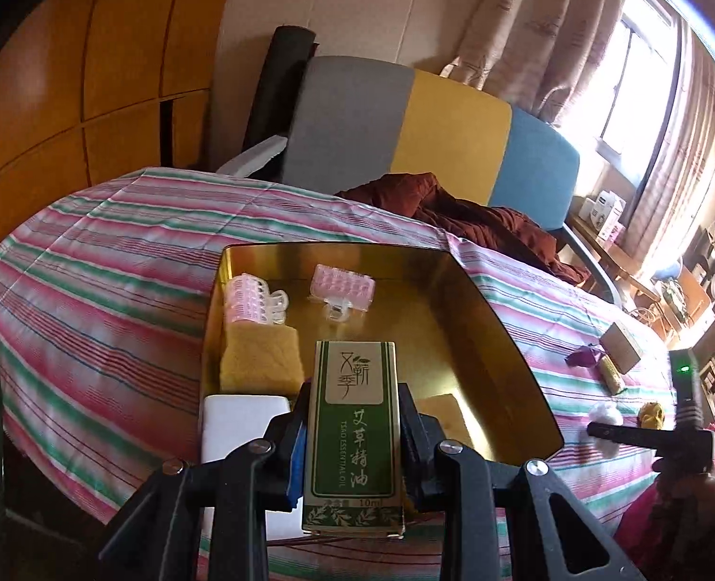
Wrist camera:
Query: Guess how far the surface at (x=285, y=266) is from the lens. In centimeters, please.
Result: about 32.8 centimeters
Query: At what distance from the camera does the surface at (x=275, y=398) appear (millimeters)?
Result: about 177 millimeters
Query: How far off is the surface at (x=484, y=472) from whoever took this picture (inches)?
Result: about 2.4 inches
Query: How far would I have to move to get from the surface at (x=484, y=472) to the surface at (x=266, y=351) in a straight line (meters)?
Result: about 0.190 meters
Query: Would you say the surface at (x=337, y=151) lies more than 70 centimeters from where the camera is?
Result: yes
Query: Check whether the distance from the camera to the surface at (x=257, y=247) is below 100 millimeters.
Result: no
